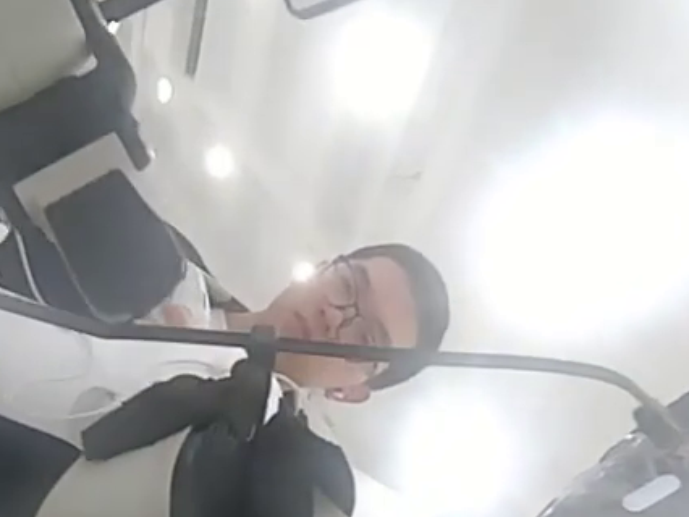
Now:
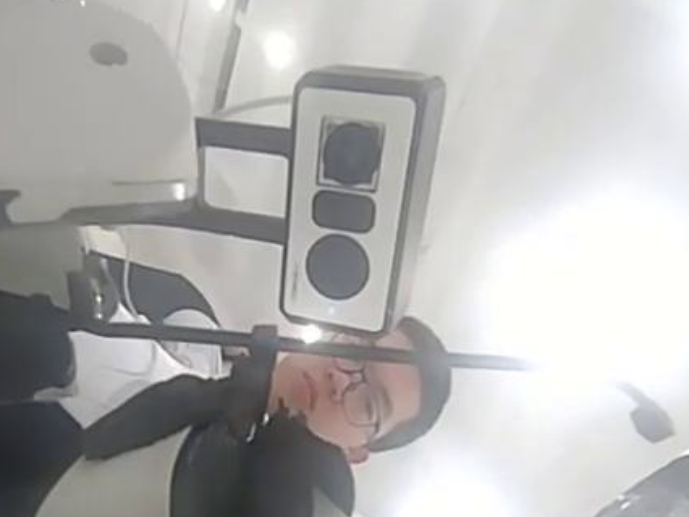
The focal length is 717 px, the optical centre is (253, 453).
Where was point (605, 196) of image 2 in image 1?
[603, 108]
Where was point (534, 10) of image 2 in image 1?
out of view
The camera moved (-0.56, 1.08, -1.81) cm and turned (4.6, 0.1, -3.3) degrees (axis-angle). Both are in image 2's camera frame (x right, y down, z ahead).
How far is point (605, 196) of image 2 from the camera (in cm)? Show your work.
In image 1: (603, 108)
Lens distortion: small
Without the rotation = (603, 108) rotated by (-4.6, -0.1, 3.3) degrees = (607, 196)
Shift in x = 607 − 605 = 2 px, too small to triangulate
Depth ≈ 414.7 cm
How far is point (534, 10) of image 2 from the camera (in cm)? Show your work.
In image 1: out of view, so can't triangulate
Depth ≈ 421.7 cm
